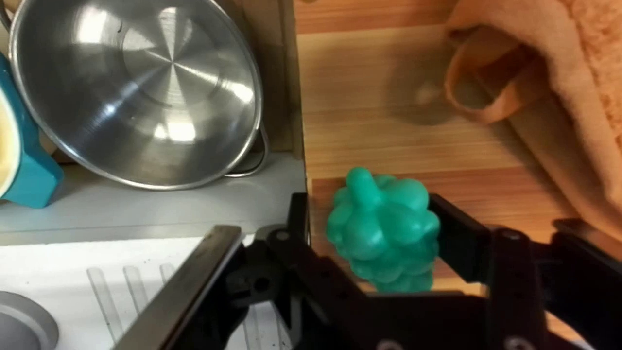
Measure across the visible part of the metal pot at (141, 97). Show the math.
True size ≈ 11.7 cm
Edges: (21, 95), (261, 95)
Size in the image = 261 - 21 = 240 px
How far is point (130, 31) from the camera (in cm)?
20.6
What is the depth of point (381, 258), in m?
0.135
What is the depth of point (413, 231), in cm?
13.0
